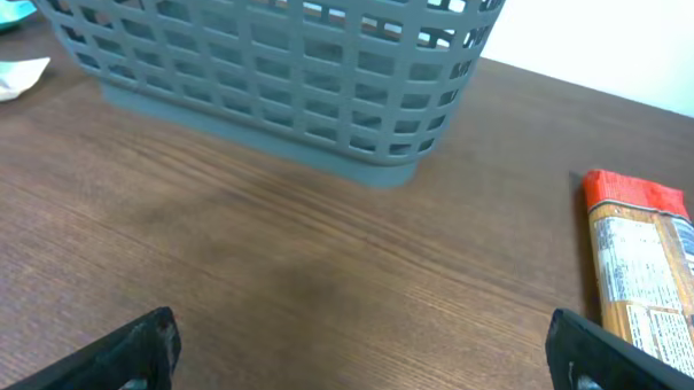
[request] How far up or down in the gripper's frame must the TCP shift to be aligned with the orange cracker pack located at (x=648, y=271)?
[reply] Move the gripper 3.7in down.
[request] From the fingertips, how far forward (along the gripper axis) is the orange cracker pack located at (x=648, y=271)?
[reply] 5.8in along the approach axis.
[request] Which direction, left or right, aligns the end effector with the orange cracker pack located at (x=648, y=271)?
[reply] Going by the photo, right.
